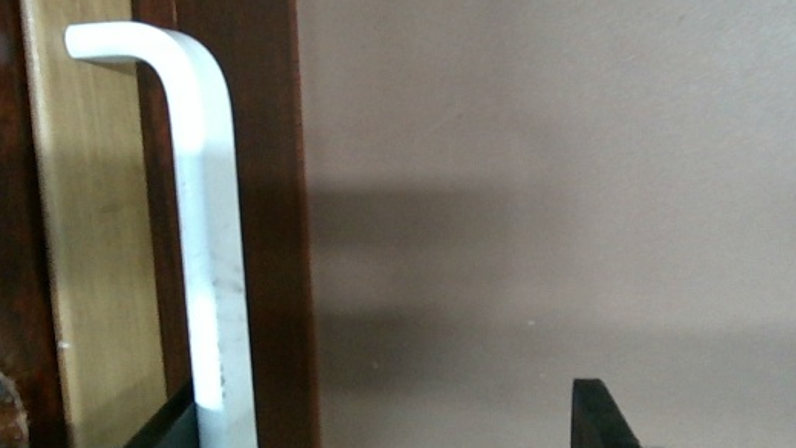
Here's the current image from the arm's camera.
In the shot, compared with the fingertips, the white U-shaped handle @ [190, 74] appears higher.
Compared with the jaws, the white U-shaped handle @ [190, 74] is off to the left.
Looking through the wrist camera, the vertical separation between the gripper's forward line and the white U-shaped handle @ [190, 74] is 9.0 cm up.
